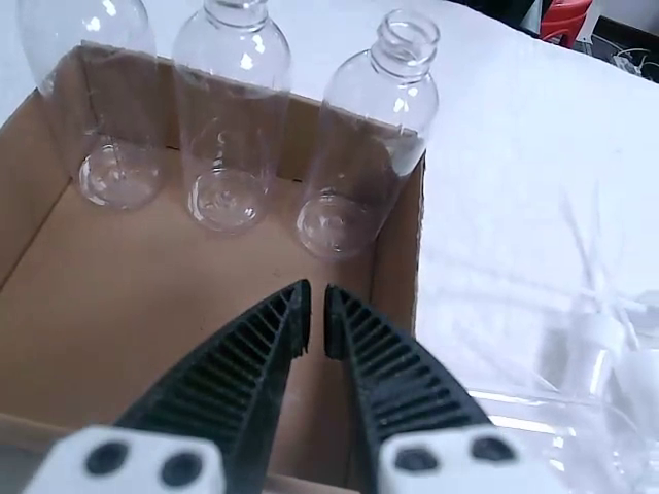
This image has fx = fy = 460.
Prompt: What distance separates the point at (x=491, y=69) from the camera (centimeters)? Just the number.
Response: 38.8

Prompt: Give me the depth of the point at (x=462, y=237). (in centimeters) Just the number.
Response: 27.3

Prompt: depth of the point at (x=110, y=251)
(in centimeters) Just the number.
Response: 21.2

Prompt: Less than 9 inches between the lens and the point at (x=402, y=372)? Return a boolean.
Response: True

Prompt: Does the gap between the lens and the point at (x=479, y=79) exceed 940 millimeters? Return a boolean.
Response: False

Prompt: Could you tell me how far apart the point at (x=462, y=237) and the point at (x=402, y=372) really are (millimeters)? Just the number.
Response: 189

